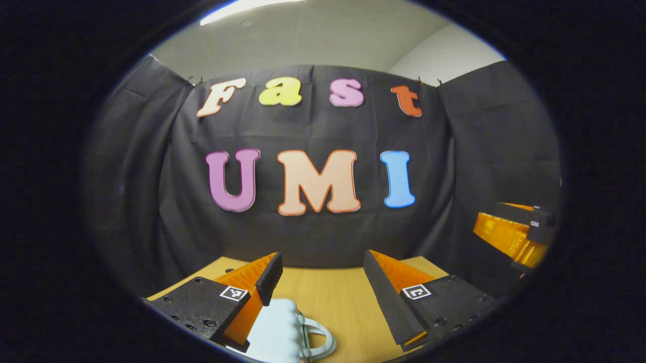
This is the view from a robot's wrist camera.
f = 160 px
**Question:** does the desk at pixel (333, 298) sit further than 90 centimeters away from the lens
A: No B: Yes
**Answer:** A

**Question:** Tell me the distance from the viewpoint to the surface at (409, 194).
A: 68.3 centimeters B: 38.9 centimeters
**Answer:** A

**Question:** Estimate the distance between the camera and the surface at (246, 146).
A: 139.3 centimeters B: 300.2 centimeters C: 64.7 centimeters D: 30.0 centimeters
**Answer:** C

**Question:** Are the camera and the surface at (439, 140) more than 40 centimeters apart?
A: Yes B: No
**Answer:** A

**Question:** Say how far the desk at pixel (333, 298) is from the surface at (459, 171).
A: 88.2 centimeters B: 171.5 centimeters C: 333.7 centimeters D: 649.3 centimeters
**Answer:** A

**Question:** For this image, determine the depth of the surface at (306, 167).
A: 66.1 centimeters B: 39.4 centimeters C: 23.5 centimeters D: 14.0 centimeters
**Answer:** A

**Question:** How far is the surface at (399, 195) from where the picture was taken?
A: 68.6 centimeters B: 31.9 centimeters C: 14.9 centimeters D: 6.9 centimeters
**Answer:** A

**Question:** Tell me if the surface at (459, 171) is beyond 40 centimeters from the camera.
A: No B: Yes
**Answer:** B

